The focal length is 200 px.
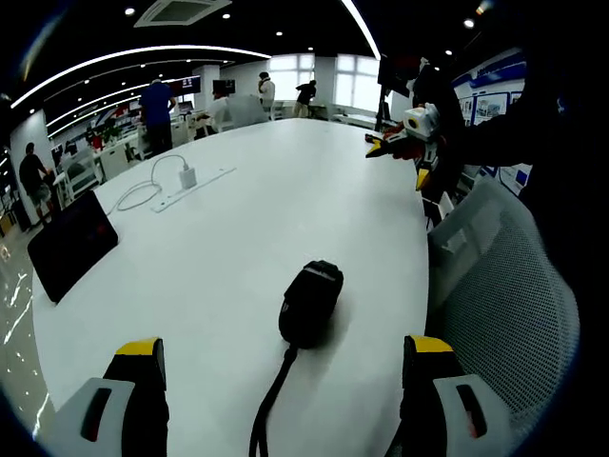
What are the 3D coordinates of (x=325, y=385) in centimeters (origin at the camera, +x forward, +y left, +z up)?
(17.5, -3.3, -15.2)

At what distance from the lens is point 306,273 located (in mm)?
184

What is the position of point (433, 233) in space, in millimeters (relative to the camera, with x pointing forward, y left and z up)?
(380, -313, 17)

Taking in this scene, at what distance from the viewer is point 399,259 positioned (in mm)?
321

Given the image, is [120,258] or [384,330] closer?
[384,330]

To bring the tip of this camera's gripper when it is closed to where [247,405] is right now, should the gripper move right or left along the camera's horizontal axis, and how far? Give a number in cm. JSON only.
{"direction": "left", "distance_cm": 5.1}

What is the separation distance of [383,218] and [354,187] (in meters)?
0.154

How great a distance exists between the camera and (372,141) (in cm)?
108.1

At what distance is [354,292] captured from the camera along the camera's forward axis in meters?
0.269

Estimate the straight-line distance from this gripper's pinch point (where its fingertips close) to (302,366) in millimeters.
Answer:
109

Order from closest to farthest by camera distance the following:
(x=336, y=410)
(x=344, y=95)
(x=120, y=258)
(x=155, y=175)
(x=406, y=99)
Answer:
(x=336, y=410), (x=120, y=258), (x=155, y=175), (x=406, y=99), (x=344, y=95)

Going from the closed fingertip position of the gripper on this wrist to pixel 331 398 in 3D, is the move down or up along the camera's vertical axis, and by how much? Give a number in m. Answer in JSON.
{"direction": "down", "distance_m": 0.105}

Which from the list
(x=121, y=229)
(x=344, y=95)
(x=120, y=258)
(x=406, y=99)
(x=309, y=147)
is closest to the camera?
(x=120, y=258)

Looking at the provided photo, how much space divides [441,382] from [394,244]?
0.260m

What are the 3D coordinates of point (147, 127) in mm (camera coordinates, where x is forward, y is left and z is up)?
(2104, 2219, 1730)

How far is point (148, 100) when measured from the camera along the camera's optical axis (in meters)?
1.858

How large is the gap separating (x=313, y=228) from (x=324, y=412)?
29.9 cm

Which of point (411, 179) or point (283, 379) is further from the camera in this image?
point (411, 179)

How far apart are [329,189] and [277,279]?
311mm

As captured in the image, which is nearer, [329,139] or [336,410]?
[336,410]

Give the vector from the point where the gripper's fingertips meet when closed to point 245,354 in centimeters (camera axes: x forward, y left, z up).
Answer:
(8.2, 5.8, -6.8)

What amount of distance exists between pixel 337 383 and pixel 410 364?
14.3 centimetres

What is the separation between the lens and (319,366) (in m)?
0.192

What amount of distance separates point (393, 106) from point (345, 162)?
481.4cm

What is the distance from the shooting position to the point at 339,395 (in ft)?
0.539

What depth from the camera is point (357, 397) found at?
16.1cm

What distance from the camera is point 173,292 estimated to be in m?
0.250
